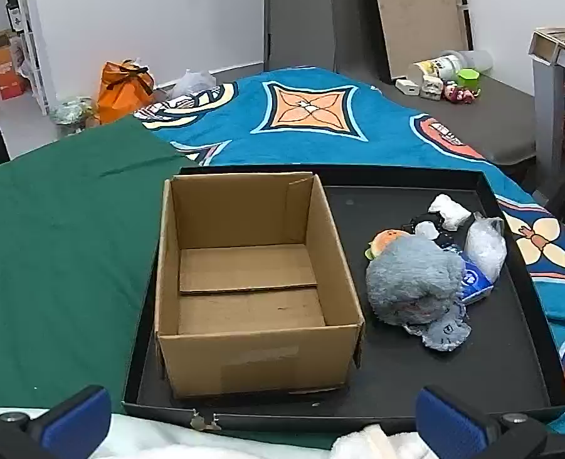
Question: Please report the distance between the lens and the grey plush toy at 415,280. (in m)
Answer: 0.404 metres.

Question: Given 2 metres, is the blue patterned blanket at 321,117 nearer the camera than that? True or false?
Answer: True.

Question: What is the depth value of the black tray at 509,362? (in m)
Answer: 0.420 metres.

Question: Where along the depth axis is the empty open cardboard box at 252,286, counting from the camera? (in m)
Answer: 0.468 metres.

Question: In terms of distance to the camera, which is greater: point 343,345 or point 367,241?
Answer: Point 367,241.

